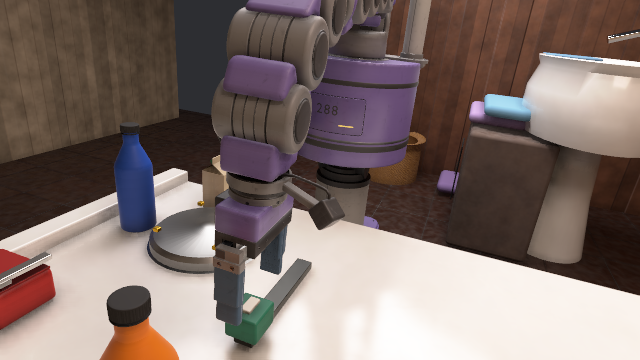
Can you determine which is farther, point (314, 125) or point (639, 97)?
point (639, 97)

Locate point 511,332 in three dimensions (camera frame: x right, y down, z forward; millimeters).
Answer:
(305, 243, 629)

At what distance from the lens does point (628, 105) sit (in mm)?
1471

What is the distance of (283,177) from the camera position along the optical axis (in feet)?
1.366

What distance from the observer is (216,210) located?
400mm

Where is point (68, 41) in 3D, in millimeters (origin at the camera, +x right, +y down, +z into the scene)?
(-1770, -975, 2781)

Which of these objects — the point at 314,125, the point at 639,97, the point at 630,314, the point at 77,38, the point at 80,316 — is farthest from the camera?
the point at 77,38

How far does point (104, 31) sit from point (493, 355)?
3.402m

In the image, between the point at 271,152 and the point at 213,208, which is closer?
the point at 271,152

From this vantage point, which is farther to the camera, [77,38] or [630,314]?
[77,38]

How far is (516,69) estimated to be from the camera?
2624 millimetres

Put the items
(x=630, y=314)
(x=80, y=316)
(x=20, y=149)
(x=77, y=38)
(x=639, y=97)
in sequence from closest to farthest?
(x=80, y=316), (x=630, y=314), (x=639, y=97), (x=20, y=149), (x=77, y=38)

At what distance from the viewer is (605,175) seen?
2631mm

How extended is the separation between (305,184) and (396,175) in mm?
640

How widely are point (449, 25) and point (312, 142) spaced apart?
2.126 m

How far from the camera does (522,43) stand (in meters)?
2.565

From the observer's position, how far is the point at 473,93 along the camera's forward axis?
9.072ft

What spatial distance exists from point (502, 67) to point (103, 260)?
105.38 inches

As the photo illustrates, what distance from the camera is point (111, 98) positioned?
3214mm

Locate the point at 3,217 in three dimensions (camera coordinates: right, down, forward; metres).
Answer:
(-1.545, 0.183, 1.929)

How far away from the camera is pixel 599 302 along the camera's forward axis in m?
0.724

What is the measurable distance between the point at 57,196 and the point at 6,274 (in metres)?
1.935

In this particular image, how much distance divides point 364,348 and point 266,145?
14.10 inches
